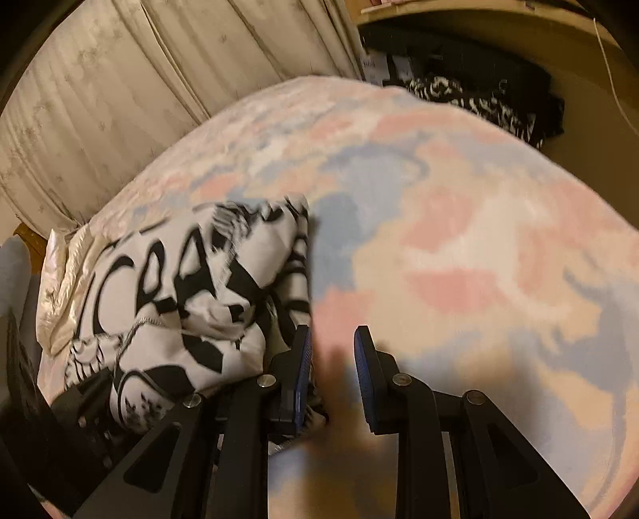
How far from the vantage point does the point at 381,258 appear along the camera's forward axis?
183mm

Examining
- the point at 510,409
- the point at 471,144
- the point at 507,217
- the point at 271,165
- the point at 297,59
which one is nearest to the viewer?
the point at 510,409

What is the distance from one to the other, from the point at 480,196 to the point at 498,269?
8.3 centimetres

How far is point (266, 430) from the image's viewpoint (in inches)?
2.40

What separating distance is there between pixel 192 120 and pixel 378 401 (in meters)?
1.608

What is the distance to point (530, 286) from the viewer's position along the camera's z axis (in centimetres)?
12.7

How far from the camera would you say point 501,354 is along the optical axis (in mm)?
113

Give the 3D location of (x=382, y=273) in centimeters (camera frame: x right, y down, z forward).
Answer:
(4.2, 0.1, 17.5)

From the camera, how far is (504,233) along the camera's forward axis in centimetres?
15.9

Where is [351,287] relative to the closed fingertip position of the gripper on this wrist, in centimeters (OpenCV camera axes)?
(1.8, -2.5, 4.6)

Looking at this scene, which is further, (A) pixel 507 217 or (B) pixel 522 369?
(A) pixel 507 217

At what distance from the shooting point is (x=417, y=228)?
191mm

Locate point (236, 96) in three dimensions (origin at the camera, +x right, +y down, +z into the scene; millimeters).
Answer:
(-509, -1020, 1115)

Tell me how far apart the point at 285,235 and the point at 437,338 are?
0.415 feet

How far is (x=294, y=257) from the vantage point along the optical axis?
18.7cm

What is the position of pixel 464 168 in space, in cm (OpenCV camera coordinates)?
(14.9, -11.0, 21.7)

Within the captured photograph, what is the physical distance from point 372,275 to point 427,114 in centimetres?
31.6

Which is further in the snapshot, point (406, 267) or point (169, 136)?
point (169, 136)

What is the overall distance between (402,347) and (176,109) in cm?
159.8

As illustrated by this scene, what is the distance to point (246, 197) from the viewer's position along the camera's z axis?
12.85 inches

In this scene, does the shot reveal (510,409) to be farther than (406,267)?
No

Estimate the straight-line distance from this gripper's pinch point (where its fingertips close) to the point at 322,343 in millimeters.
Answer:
27

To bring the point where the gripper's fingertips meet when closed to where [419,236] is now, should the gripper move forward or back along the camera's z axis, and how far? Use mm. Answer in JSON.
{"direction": "forward", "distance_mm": 56}

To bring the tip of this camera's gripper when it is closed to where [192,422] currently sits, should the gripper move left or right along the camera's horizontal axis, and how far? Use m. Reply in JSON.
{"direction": "left", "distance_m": 0.040}

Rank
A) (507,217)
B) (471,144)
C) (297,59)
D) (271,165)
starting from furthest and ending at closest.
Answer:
(297,59) → (271,165) → (471,144) → (507,217)

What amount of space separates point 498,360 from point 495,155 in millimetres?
235

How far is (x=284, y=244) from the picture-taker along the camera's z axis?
0.178 m
